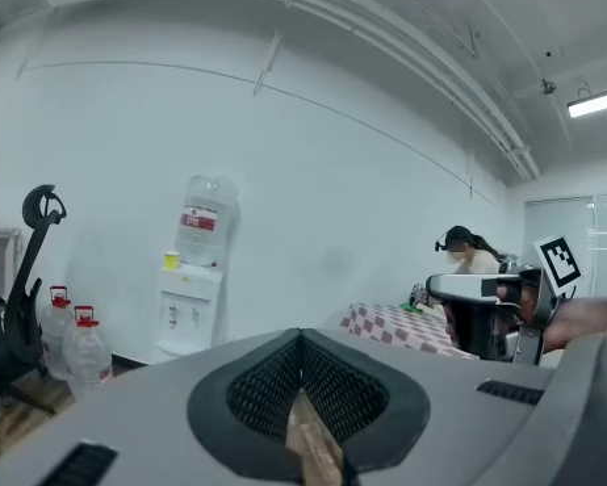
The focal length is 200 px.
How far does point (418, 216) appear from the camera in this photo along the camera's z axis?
1.621 m

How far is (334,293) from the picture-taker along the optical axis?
1.384 m

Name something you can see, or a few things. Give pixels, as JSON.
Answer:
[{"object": "water dispenser", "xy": [192, 308]}]

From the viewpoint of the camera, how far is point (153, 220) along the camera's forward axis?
3.317 feet

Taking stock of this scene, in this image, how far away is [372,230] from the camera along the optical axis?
1466 millimetres

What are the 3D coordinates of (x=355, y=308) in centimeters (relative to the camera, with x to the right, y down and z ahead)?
(35.8, 45.1, 132.1)

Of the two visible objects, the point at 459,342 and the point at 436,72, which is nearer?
the point at 459,342

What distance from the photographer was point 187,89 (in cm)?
100.8

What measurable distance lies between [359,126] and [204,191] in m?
1.267

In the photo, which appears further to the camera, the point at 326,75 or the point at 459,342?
the point at 326,75

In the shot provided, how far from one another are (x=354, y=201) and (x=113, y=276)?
169.8 cm

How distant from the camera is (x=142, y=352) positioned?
99.8 cm

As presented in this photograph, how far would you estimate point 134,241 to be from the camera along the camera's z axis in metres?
0.979

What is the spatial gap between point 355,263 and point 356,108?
125.2cm

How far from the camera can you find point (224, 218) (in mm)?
969

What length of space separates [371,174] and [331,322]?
45.66 inches

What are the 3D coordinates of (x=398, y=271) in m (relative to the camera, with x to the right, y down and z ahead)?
(0.793, 0.239, 1.566)

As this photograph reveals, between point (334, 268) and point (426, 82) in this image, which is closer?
point (334, 268)
